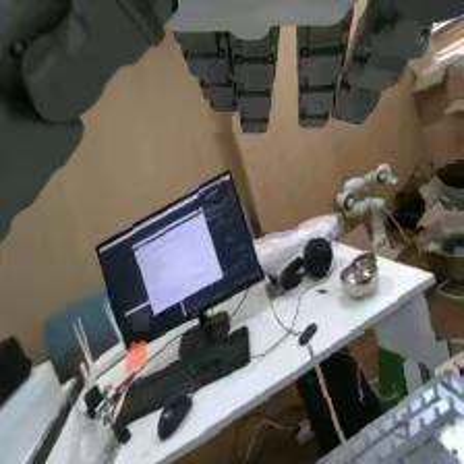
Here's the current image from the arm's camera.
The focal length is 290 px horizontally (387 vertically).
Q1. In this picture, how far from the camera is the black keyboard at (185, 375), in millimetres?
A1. 890

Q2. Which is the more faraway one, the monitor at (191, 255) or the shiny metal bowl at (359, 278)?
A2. monitor

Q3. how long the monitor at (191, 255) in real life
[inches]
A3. 21.3

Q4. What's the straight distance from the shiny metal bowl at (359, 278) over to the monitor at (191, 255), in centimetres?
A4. 56.8

